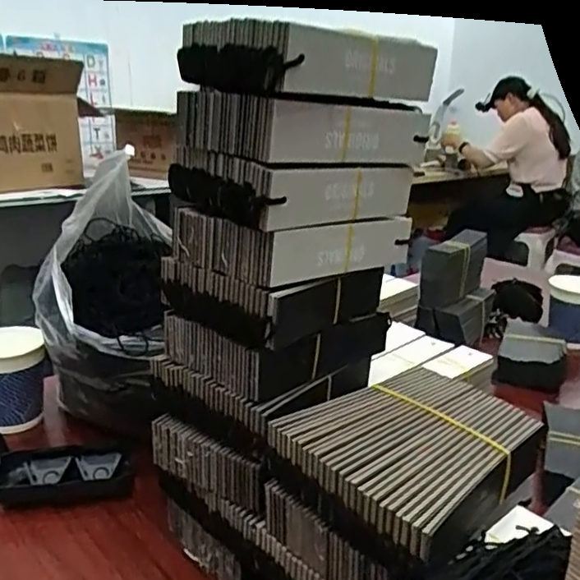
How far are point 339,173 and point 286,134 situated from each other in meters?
0.050

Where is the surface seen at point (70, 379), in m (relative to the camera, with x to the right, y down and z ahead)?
(-0.204, 0.083, 0.537)

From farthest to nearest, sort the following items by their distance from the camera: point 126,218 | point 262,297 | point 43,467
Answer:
1. point 126,218
2. point 43,467
3. point 262,297

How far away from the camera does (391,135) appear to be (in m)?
0.361

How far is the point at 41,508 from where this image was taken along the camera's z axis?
45.2 cm

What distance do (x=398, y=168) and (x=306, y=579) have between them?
255mm

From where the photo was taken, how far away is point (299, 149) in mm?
320

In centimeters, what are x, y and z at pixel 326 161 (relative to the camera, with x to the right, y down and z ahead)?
(2.1, -7.4, 33.4)

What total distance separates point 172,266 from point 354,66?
0.169m

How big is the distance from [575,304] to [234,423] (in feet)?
2.060

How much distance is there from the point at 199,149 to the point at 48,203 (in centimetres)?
175.4

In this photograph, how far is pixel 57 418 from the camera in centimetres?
58.9

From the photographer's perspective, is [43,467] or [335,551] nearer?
[335,551]

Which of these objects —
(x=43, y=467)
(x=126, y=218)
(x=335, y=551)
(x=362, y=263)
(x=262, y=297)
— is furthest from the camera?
(x=126, y=218)

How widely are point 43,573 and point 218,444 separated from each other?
160 mm

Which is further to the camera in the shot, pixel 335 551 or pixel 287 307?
pixel 287 307

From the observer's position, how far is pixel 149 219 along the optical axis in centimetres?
59.2

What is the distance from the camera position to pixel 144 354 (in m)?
0.473

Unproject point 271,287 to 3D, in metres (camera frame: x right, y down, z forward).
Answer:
(-0.011, -0.002, 0.329)

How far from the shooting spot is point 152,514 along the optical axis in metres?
0.458

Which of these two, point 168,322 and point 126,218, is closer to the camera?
point 168,322

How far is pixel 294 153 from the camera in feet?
1.046

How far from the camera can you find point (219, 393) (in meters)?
0.365
